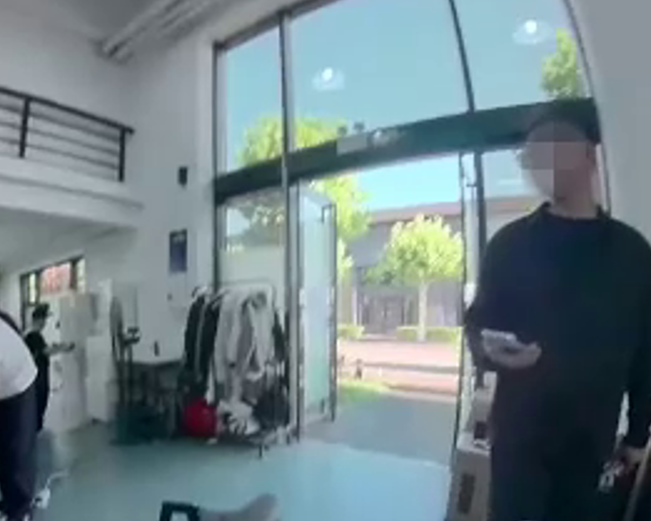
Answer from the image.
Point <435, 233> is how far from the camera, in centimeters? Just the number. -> 383.6
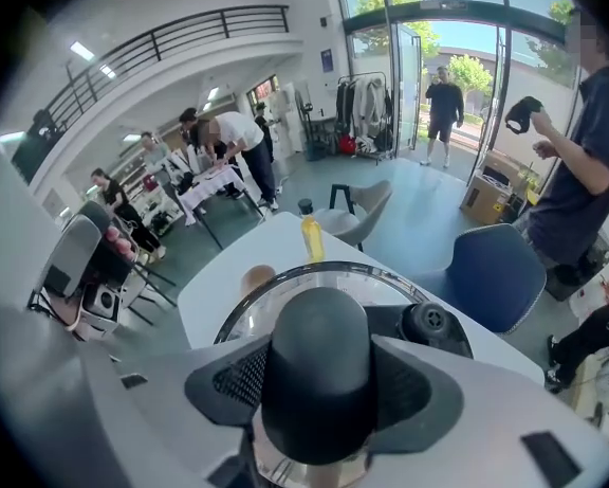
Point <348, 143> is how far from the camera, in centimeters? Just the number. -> 345.5
